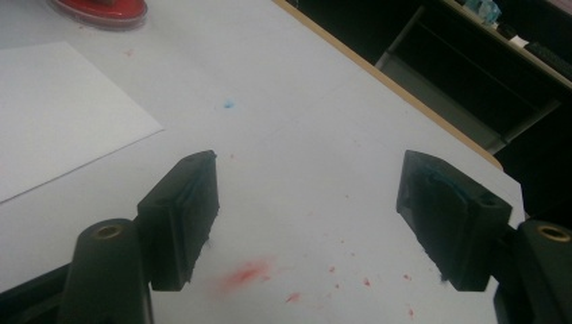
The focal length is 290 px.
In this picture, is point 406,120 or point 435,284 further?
point 406,120

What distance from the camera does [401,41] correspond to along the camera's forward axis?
1.55 metres

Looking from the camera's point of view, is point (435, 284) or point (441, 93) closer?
point (435, 284)

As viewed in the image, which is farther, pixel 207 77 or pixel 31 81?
pixel 207 77

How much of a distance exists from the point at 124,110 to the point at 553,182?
1913 mm

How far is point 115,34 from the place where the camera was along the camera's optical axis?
258mm

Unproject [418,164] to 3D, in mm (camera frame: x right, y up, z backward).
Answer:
(39, -1, -87)

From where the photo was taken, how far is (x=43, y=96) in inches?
7.43

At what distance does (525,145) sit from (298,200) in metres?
1.69

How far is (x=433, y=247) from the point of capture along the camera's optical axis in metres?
0.08

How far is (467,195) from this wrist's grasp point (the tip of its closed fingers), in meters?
0.06

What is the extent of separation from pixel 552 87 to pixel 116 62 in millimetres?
1327

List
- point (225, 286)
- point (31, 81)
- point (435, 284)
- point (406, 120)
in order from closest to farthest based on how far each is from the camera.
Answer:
point (225, 286)
point (31, 81)
point (435, 284)
point (406, 120)

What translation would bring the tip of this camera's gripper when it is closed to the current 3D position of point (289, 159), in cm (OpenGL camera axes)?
(-0.6, 0.8, -13.6)

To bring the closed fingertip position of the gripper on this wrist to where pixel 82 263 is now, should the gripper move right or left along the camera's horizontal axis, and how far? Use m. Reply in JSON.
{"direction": "left", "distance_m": 0.047}

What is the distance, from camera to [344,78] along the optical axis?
1.312 ft

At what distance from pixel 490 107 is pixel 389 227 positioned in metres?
1.57

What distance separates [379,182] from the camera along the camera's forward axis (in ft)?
0.92

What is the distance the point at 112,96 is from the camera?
0.21 meters

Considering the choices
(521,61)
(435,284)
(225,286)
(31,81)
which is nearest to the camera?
(225,286)

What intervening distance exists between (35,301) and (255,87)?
0.866 feet

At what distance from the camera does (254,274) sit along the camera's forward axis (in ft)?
0.56

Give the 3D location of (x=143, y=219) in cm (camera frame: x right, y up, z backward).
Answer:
(-3.2, -1.3, -6.6)

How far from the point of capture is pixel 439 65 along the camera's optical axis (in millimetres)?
1502

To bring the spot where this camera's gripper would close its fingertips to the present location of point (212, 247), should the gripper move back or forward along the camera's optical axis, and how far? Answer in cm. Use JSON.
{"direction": "forward", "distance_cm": 5.9}

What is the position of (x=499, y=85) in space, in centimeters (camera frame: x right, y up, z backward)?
(103.1, 36.5, -140.0)

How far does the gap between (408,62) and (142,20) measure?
5.148 ft
